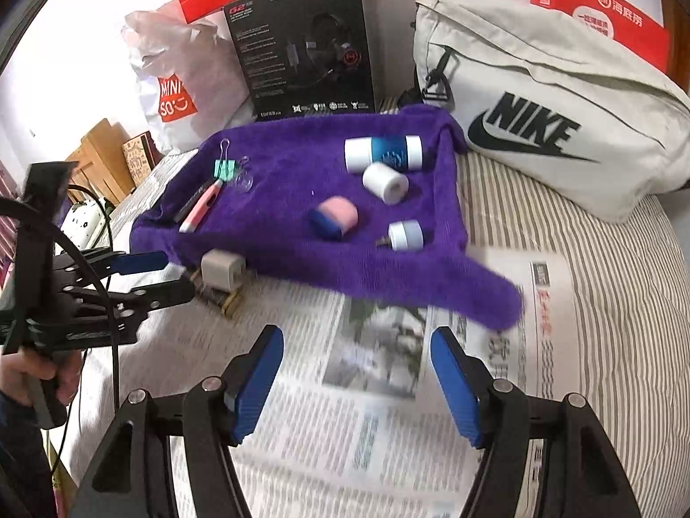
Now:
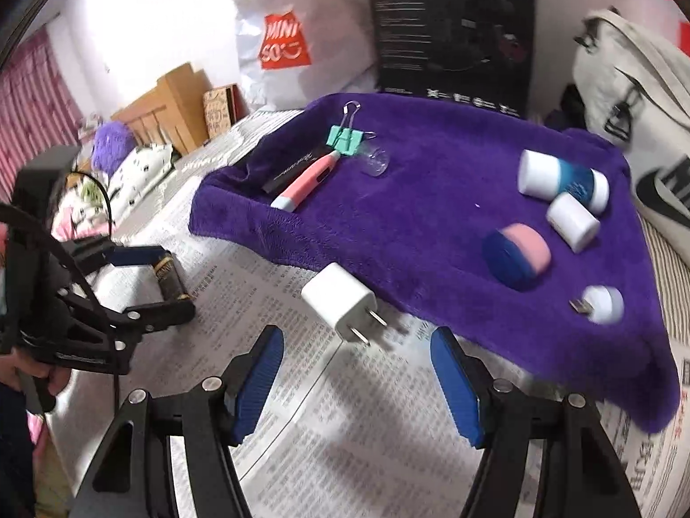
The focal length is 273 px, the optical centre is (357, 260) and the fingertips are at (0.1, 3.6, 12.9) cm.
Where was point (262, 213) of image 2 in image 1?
[173, 237]
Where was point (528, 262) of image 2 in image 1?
[333, 222]
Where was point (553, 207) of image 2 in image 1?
[364, 176]
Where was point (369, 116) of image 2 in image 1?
[243, 145]
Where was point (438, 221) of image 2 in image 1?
[285, 213]
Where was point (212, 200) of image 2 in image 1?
[141, 237]
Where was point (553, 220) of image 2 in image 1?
[366, 186]
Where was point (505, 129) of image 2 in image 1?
[346, 125]
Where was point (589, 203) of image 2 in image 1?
[406, 163]
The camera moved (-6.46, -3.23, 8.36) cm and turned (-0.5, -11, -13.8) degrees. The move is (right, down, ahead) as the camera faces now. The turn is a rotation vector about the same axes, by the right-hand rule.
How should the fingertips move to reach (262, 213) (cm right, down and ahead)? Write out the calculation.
In image 1: (173, 237)
Lens distortion: too large to triangulate
Depth by eye ~ 16.5 cm
Right of the camera ~ -6.1 cm
Down from the camera ~ -3.0 cm
Offset = (right, down, depth) - fingertips = (-6.1, -3.0, 16.5) - (0.1, 3.6, 12.9) = (-6.2, -6.6, 3.6) cm
Would the fingertips close on that exact spot? no
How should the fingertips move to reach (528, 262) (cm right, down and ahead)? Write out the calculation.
In image 1: (333, 222)
Lens distortion: too large to triangulate
Depth by eye ~ 13.0 cm
Right of the camera ~ 9.5 cm
Down from the camera ~ 0.1 cm
Offset = (right, down, depth) - fingertips = (9.5, 0.1, 13.0) - (0.1, 3.6, 12.9) = (9.4, -3.5, 0.1) cm
Would the fingertips close on that exact spot? no
